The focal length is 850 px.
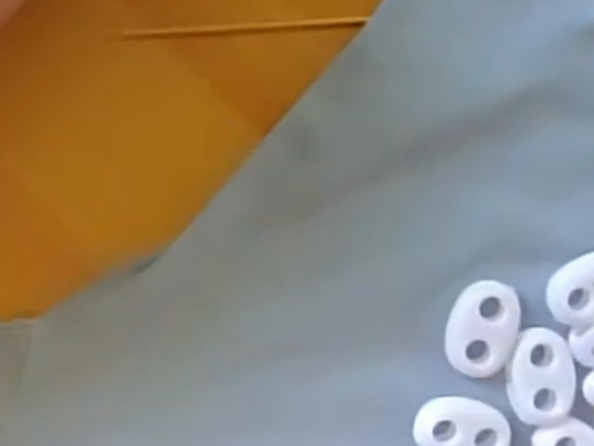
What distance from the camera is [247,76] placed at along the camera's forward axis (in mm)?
187

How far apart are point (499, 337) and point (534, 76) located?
0.060 meters

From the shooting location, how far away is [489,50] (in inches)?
7.68

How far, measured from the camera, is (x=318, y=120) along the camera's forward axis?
186 mm

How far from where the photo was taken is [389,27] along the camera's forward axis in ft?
0.622

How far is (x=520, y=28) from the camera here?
0.645 ft

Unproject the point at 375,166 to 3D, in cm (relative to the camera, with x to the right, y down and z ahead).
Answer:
(1.7, -1.3, 19.1)

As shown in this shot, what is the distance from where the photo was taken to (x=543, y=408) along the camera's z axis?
0.648 feet

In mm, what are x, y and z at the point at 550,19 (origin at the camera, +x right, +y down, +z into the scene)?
(57, -46, 197)

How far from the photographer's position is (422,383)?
19.8 centimetres

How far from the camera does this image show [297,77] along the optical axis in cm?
18.7

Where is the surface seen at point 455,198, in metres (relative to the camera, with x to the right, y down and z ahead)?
(0.036, -0.005, 0.196)

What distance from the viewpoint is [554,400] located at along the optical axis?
19.8 cm
